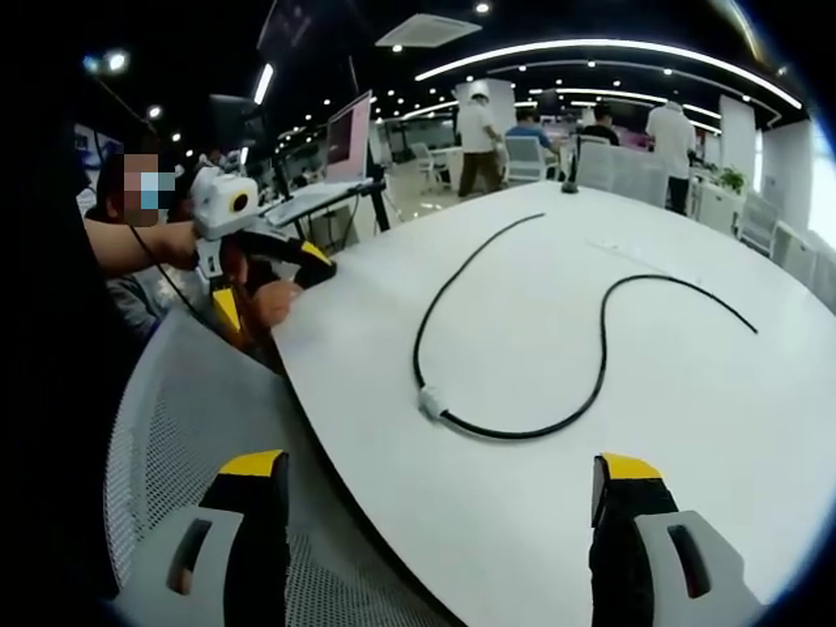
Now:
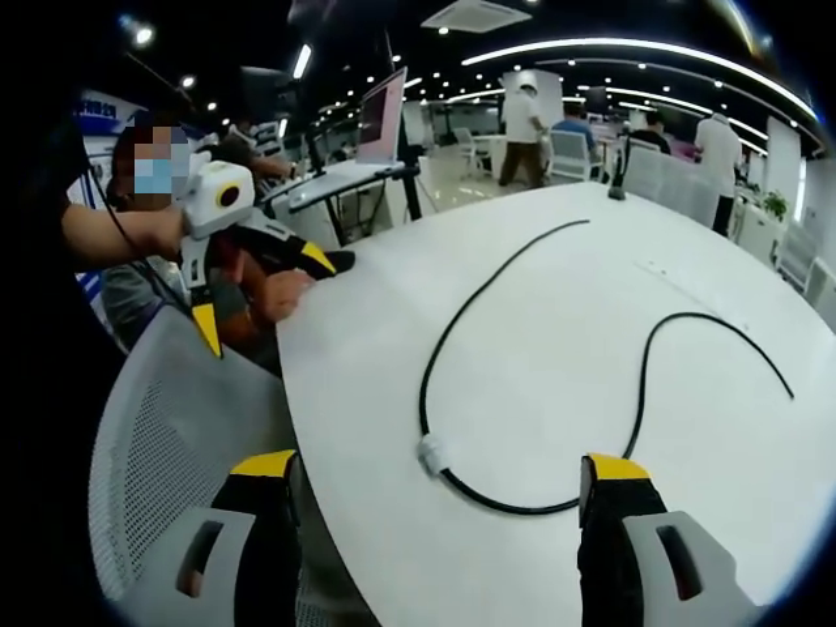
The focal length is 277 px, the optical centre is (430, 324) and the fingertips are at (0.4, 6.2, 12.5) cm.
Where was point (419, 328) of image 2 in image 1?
[402, 316]
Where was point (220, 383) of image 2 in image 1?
[227, 379]
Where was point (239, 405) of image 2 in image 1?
[248, 396]
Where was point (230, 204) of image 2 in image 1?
[241, 209]
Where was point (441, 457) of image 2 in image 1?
[439, 402]
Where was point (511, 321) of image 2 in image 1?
[482, 299]
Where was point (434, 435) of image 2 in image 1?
[431, 385]
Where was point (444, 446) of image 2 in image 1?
[441, 392]
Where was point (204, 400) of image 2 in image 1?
[216, 390]
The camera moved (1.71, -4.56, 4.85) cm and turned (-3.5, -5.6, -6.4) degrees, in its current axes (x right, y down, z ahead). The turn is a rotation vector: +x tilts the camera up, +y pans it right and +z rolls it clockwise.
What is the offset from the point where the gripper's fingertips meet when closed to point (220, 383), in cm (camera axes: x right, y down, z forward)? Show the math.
Same point in image 1: (227, 379)
Lens distortion: too large to triangulate
Estimated depth ≈ 23.9 cm
Right of the camera ≈ -23.7 cm
Down from the camera ≈ 6.6 cm
From the fingertips = (right, down, depth) - fingertips = (-23.7, 6.6, 23.9) - (0.4, 6.2, 12.5) = (-24.1, 0.4, 11.4) cm
Between the fingers? no
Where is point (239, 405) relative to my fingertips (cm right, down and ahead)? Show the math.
Same point in image 1: (248, 396)
Lens distortion: too large to triangulate
Estimated depth ≈ 24.9 cm
Right of the camera ≈ -21.7 cm
Down from the camera ≈ 9.2 cm
From the fingertips = (right, down, depth) - fingertips = (-21.7, 9.2, 24.9) - (0.4, 6.2, 12.5) = (-22.1, 3.0, 12.4) cm
Between the fingers? no
